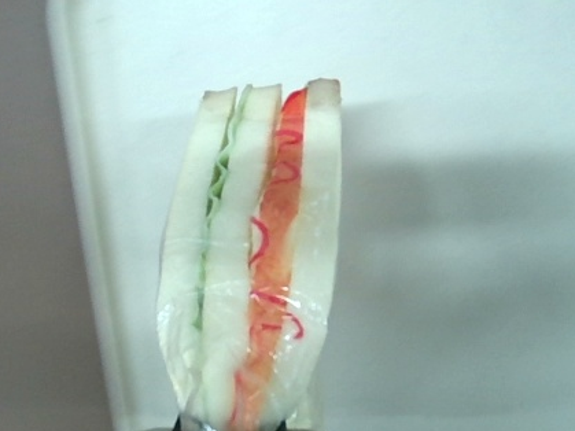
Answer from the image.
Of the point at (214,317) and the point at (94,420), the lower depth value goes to the point at (214,317).
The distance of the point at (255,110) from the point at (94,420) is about 20 cm.
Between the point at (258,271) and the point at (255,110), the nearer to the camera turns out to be the point at (258,271).
